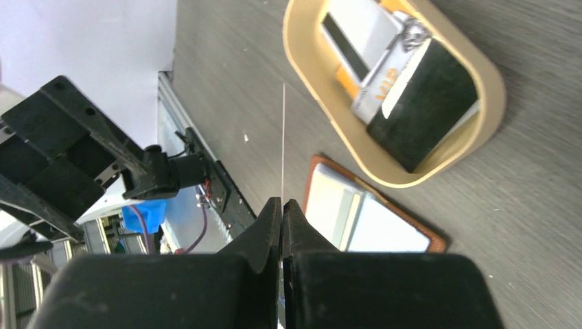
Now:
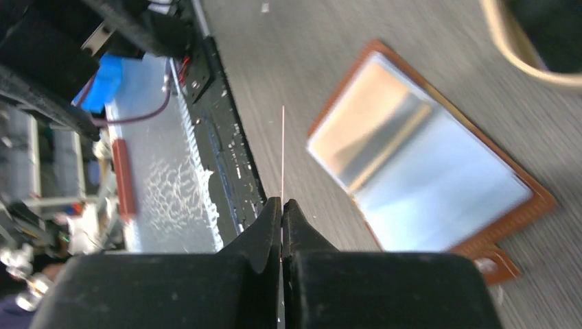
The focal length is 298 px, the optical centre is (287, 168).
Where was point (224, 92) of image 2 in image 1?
[240, 200]
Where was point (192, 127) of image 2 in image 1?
[227, 231]
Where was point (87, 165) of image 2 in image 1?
hidden
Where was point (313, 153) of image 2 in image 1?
hidden
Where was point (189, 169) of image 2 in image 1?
hidden
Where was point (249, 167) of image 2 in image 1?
hidden
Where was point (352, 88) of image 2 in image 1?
[312, 192]
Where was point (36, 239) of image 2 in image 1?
out of view
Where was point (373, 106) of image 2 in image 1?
[328, 201]
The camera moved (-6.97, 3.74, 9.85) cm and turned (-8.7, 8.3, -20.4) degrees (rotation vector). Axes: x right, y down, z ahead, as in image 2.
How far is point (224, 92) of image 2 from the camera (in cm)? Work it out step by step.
In image 1: (240, 200)
Lens distortion: small
Corrected for the turn = (240, 200) rotated by (8.7, -8.3, 20.4) degrees = (195, 129)
Parallax in y = 129 - 92 = 37 px
Pixels from centre = 129 - 168 = -39 px
Depth = (focal length * move down - pixels from centre * move ahead) / parallax = (298 * 3.74 - (-39) * 9.85) / 37 = (1114.52 - (-384.15)) / 37 = 1498.67 / 37 = 40.5 cm
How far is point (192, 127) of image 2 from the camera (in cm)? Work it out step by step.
In image 1: (227, 231)
Lens distortion: small
Corrected for the turn = (227, 231) rotated by (8.7, -8.3, 20.4) degrees = (171, 154)
Parallax in y = 154 - 127 = 27 px
Pixels from centre = 154 - 168 = -14 px
Depth = (focal length * move down - pixels from centre * move ahead) / parallax = (298 * 3.74 - (-14) * 9.85) / 27 = (1114.52 - (-137.9)) / 27 = 1252.42 / 27 = 46.4 cm
